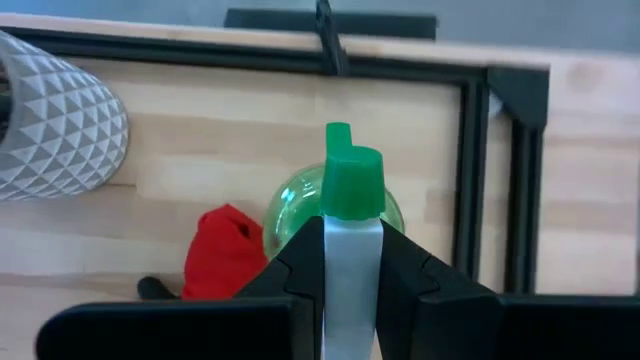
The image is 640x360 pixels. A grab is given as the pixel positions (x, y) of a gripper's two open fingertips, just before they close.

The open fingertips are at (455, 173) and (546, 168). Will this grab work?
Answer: Yes

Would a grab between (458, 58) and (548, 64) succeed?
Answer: No

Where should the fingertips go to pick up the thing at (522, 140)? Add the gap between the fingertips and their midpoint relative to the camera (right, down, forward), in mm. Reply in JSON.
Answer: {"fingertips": [[454, 174], [545, 178]], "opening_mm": 90, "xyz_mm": [179, -1, 318]}

